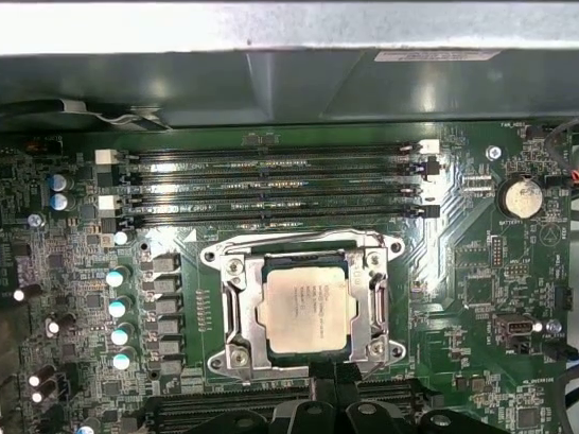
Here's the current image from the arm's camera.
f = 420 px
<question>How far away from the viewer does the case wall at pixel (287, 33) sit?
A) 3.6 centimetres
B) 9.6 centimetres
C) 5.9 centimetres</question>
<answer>C</answer>
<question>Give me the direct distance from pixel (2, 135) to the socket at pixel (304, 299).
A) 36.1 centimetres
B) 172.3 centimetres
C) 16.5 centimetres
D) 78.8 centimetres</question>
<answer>C</answer>
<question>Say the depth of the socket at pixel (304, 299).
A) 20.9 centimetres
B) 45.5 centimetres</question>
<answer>A</answer>
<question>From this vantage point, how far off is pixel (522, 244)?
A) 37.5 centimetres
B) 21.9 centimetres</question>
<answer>B</answer>
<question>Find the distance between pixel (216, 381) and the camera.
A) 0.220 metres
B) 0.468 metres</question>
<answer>A</answer>
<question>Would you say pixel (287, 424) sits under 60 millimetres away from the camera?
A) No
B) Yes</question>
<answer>A</answer>
